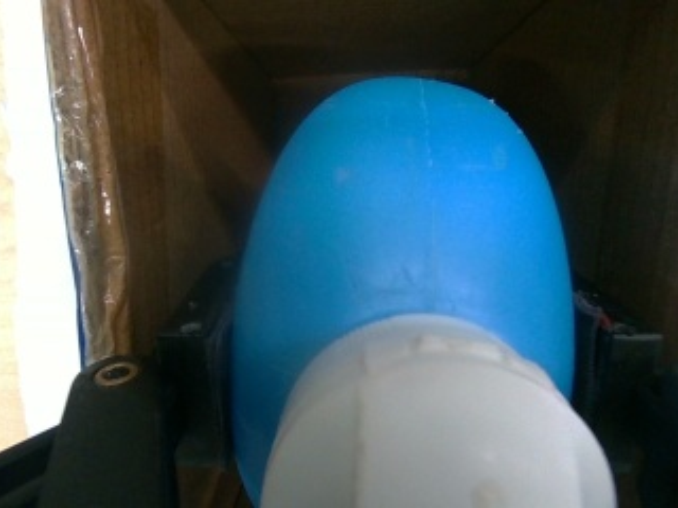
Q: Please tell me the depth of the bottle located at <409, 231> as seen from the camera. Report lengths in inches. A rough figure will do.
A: 3 inches
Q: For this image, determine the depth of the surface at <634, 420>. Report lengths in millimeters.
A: 72 millimeters
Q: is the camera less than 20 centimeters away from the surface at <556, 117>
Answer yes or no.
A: yes
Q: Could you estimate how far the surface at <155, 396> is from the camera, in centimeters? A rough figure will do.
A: 6 centimeters
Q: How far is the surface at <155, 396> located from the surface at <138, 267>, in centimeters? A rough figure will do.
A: 3 centimeters
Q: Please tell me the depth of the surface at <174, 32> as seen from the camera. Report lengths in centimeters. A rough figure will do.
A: 10 centimeters
